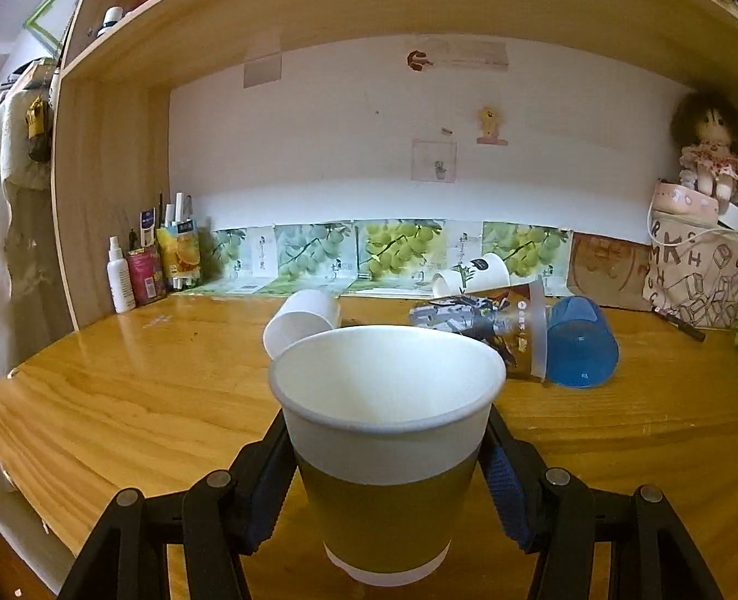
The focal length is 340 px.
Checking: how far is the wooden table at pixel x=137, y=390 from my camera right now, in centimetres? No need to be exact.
Roughly 26 centimetres.
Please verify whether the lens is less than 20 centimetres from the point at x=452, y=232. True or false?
False.
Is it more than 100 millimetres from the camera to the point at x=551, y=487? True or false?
False.
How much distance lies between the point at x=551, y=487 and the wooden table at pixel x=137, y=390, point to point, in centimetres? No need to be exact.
Roughly 33 centimetres.
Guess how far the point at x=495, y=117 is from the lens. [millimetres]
Roughly 453 millimetres.
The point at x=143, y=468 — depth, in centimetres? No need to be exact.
Roughly 17 centimetres.
